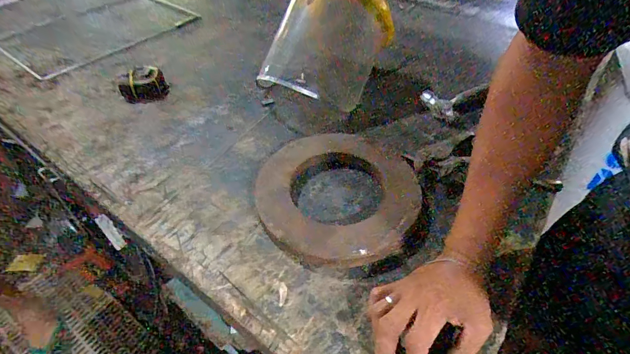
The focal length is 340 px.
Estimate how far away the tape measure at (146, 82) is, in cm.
70.4
